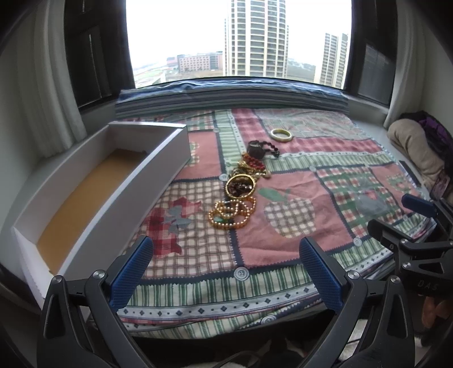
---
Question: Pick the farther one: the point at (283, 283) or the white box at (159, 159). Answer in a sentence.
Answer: Of the point at (283, 283) and the white box at (159, 159), the more distant from the viewpoint is the white box at (159, 159).

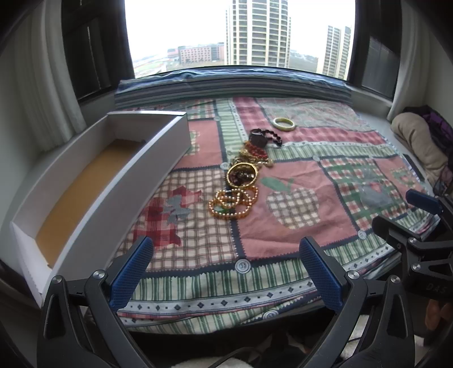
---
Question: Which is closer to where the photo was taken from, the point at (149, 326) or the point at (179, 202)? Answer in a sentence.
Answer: In the depth comparison of the point at (149, 326) and the point at (179, 202), the closer one is the point at (149, 326).

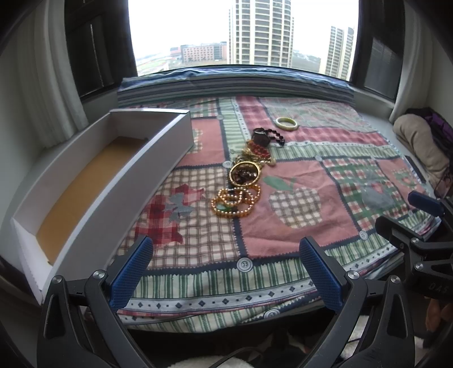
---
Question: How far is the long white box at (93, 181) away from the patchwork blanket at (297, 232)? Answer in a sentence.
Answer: The distance of the long white box at (93, 181) from the patchwork blanket at (297, 232) is about 19.7 inches.

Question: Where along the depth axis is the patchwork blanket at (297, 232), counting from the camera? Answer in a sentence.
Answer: From the lens, the patchwork blanket at (297, 232) is about 11.1 inches away.

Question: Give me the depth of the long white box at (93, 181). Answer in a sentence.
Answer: By my estimate, the long white box at (93, 181) is 14.8 inches from the camera.

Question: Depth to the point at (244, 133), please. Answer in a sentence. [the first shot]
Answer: The depth at the point at (244, 133) is 22.8 inches.

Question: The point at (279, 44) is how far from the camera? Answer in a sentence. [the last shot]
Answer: From the lens, the point at (279, 44) is about 25.4 inches away.

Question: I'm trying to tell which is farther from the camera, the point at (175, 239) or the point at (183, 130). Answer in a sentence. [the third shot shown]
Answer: Between the point at (175, 239) and the point at (183, 130), the object deeper in the scene is the point at (183, 130).

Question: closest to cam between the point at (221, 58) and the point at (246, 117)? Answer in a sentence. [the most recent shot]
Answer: Depth-wise, of the point at (221, 58) and the point at (246, 117), the nearer is the point at (246, 117).

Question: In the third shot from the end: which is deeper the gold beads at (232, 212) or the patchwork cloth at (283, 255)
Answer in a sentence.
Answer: Ranking the gold beads at (232, 212) and the patchwork cloth at (283, 255) by depth, the farther comes out as the gold beads.

